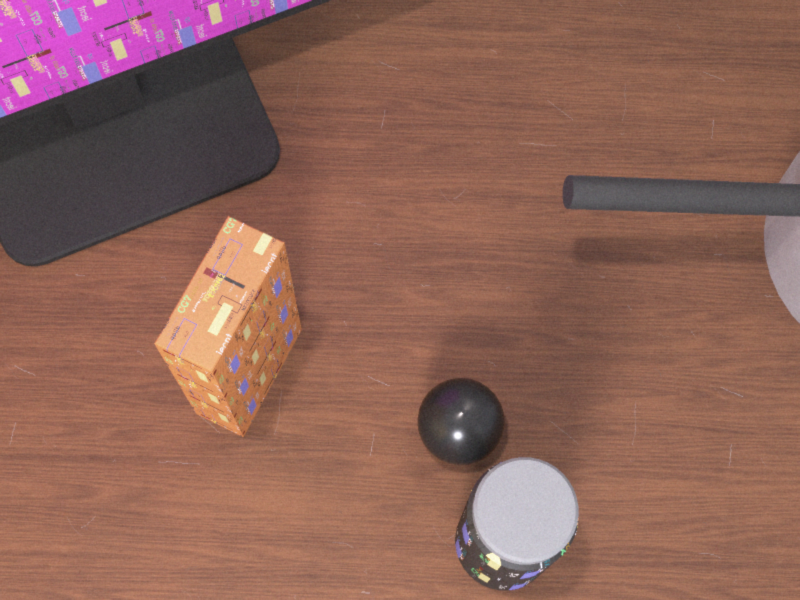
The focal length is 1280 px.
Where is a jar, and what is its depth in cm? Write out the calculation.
Position in the image: (516, 523)
Opposite edges: (466, 503), (569, 546)
Apparent size = sqrt((569 - 466)^2 + (546 - 503)^2) = 112 px
Real size ≈ 6.7 cm
Distance = focal length * real size / apparent size = 1280 * 6.7 / 112 = 76.6 cm
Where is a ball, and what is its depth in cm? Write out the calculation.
Position in the image: (461, 421)
Opposite edges: (417, 421), (504, 421)
Apparent size = 504 - 417 = 87 px
Real size ≈ 5.9 cm
Distance = focal length * real size / apparent size = 1280 * 5.9 / 87 = 86.8 cm
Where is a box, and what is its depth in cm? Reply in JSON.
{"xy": [233, 326], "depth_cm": 74.5}
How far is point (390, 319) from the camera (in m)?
0.94
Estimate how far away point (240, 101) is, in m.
0.98
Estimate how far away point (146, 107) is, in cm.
97.8
